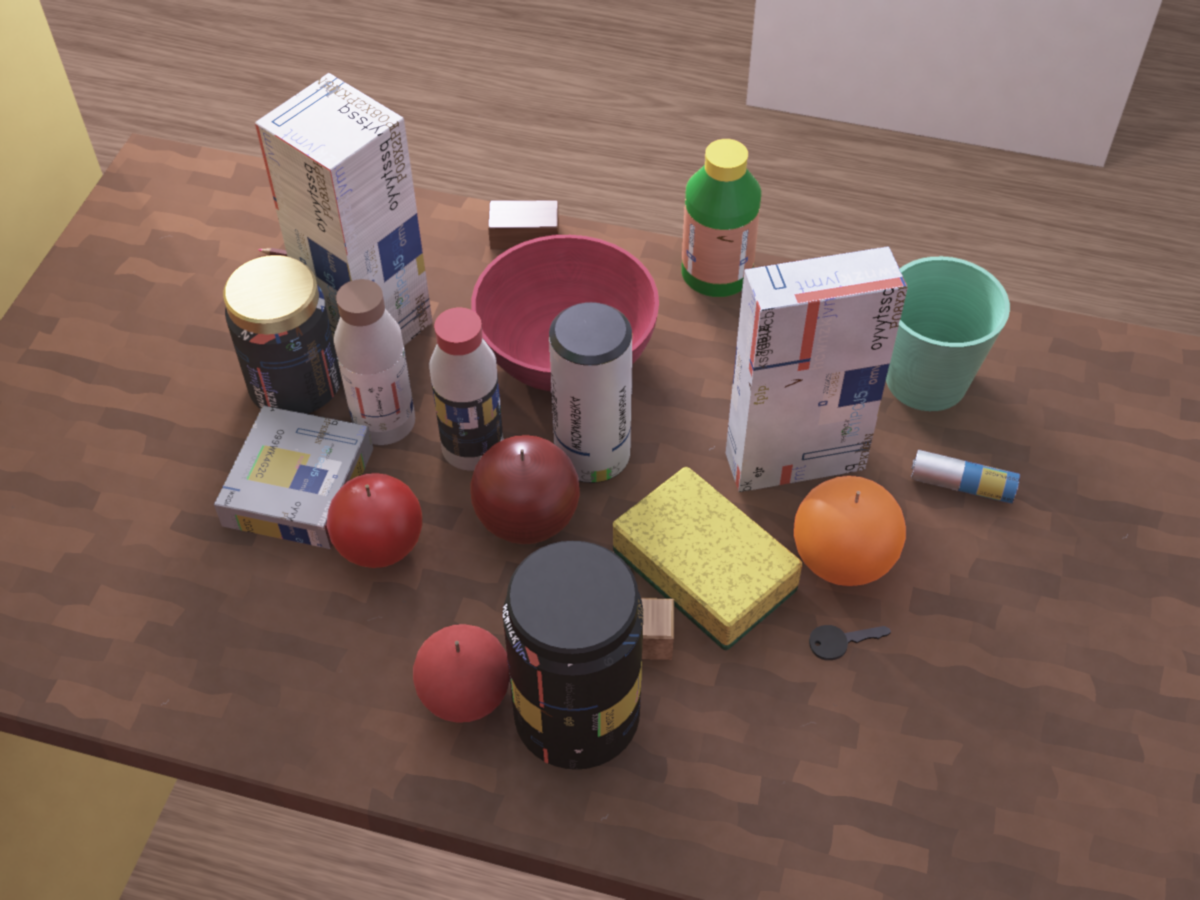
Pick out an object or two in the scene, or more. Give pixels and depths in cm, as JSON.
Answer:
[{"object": "block", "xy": [521, 222], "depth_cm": 114.4}, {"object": "key", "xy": [840, 640], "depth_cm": 94.2}]

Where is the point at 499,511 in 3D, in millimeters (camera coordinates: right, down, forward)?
(-65, 40, 949)

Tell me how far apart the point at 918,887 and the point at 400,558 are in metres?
0.38

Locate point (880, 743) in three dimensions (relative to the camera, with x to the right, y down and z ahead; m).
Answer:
(0.172, 0.180, 0.902)

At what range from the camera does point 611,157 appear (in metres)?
2.44

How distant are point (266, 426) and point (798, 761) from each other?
428 mm

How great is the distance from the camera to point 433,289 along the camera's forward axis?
44.72 inches

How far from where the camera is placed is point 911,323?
1.07m

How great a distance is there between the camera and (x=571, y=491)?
0.96 meters

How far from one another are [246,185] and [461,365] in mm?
366

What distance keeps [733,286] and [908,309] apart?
0.14m

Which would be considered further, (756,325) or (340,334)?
(340,334)

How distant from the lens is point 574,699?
2.673 ft

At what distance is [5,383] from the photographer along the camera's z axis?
1081mm

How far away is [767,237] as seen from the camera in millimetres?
2324

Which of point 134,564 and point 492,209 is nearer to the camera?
point 134,564

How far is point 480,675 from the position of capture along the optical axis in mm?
876

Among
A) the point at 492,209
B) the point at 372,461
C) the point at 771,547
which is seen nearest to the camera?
the point at 771,547
